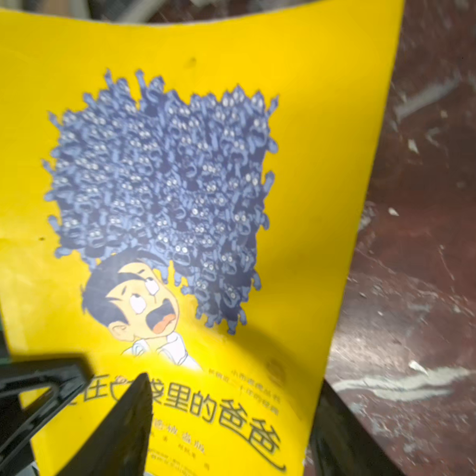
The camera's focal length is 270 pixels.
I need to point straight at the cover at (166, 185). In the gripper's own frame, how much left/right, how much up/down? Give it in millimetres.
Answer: 24 mm left and 58 mm up
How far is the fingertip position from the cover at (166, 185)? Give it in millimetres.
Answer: 72 mm
